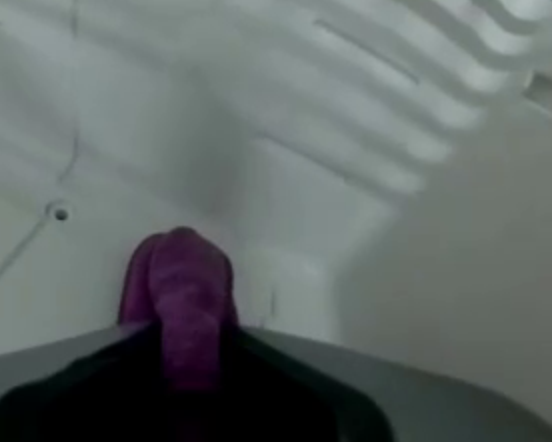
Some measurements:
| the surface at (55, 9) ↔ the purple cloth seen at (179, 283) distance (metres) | 0.14 |
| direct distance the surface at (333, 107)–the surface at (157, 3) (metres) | 0.09 |
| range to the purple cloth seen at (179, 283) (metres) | 0.11 |
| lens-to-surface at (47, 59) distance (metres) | 0.11 |
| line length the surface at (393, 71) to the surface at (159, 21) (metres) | 0.10 |
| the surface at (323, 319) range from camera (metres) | 0.17 |
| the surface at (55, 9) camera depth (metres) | 0.09 |
